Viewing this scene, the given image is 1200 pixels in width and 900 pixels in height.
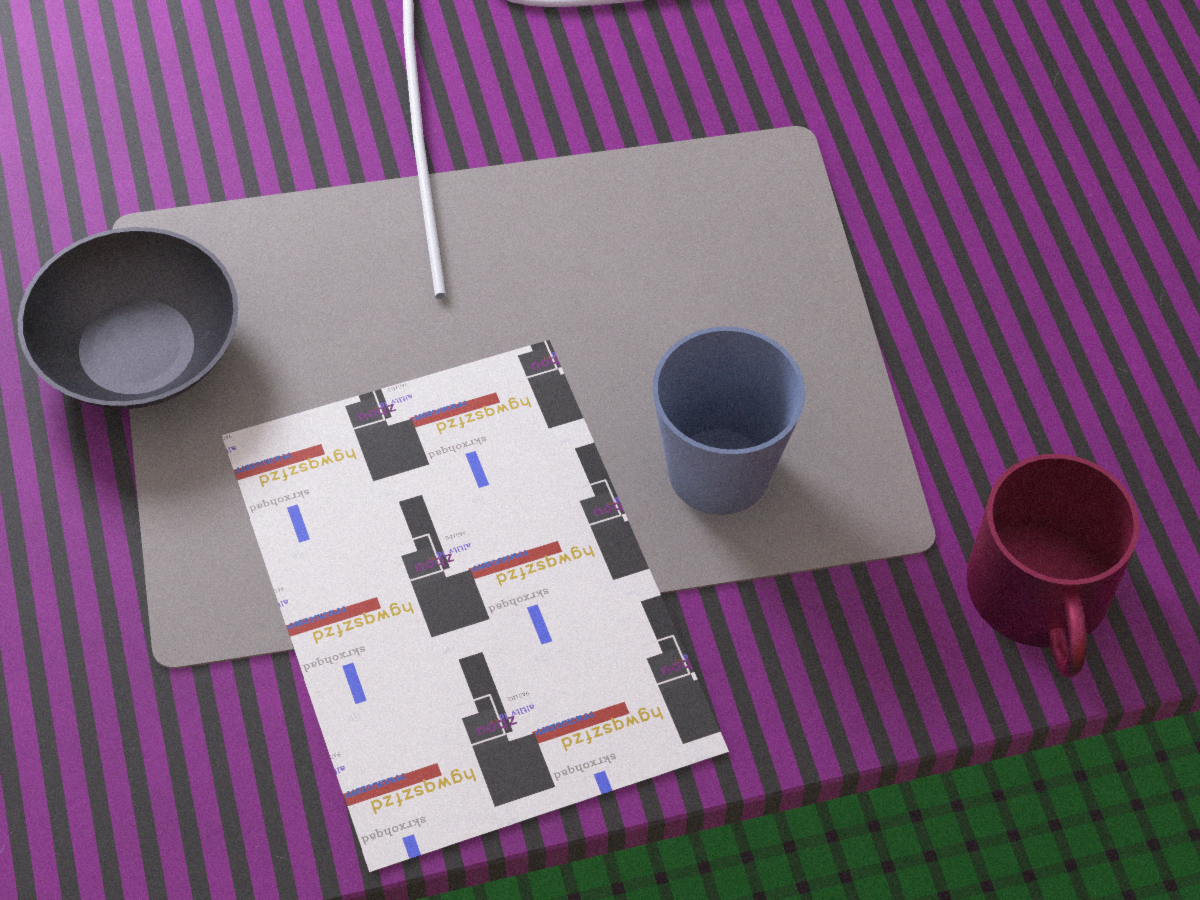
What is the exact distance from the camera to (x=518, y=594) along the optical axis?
1.36 meters

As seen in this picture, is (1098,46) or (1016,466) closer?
(1016,466)

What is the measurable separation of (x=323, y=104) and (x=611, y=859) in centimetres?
93.2

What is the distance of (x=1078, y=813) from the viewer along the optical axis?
2.26 meters

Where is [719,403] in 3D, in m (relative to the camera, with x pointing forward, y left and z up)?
(1.399, -0.071, 0.028)

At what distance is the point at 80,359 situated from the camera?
1.43m

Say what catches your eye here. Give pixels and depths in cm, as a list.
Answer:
- cup [725,411]: 140.4 cm

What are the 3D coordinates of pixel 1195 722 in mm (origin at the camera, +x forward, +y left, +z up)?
(2312, -589, -269)

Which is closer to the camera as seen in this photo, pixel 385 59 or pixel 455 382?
pixel 455 382

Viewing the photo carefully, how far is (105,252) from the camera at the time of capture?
144.7 centimetres

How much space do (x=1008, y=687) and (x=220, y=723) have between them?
44.7cm

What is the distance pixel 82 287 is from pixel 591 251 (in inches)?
12.55

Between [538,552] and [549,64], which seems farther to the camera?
[549,64]

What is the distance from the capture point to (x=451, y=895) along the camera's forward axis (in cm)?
220.0

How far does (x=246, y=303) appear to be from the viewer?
146.3 centimetres

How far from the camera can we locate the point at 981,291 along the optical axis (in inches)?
58.37

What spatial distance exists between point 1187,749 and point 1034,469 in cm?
105.4

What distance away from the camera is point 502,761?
51.21 inches
